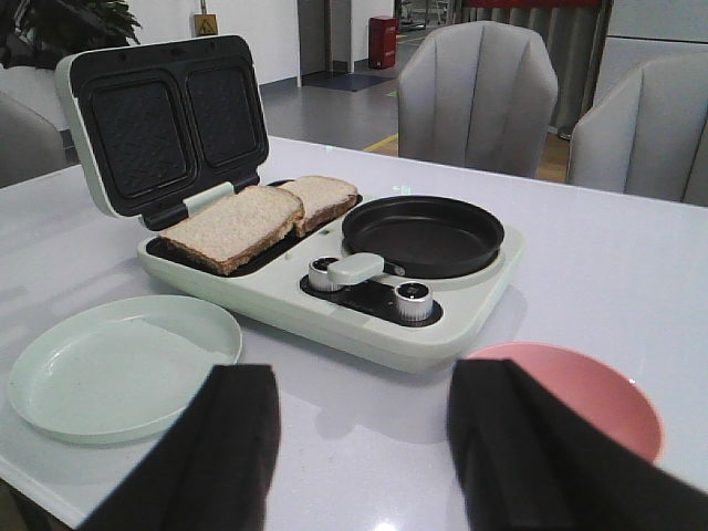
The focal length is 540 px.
Q1. how far the spot at (167, 202) from the spot at (426, 199)
Report lengths in millimeters. Return JSON.
A1. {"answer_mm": 290}

Q2. What's nearer the camera in this picture, the spot at (167, 202) or the spot at (574, 168)? Return JSON.
A2. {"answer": "spot at (167, 202)"}

Q3. the spot at (426, 199) vs the spot at (24, 427), which is further away
Return JSON.
A3. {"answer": "spot at (426, 199)"}

Q4. Which is the closer of the two, the spot at (509, 413) or the spot at (195, 312)? Return JSON.
A4. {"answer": "spot at (509, 413)"}

